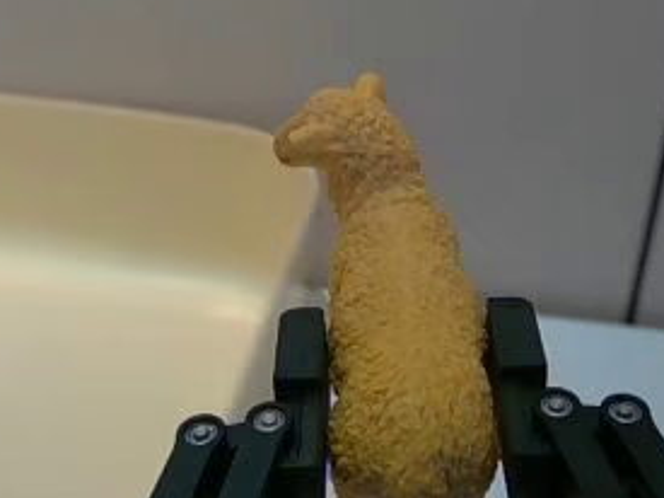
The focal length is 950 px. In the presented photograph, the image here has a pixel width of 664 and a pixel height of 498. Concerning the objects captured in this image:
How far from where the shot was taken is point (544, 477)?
15.1 cm

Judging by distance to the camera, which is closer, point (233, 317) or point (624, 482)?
point (624, 482)

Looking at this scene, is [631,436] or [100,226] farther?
[100,226]

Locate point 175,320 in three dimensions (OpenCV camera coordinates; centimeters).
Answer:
(-6.7, 3.0, 41.9)

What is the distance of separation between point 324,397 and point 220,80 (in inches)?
10.26

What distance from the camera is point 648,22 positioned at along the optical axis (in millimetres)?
349

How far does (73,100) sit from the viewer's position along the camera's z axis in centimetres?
42.0

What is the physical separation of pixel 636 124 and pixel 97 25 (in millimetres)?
226

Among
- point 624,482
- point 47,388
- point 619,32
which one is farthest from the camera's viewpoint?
point 47,388

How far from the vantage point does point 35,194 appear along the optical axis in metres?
0.437

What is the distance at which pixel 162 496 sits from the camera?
14.3 cm

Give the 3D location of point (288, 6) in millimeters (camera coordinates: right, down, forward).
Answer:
(-17, -97, 373)

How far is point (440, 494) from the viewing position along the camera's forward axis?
15.6cm

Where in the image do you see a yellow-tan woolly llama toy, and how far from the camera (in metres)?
(392, 322), 0.164 metres

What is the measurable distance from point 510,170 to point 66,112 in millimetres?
193

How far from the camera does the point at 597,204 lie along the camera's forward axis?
1.319 ft

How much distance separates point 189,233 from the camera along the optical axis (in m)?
0.430

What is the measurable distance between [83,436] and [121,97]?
0.142 metres
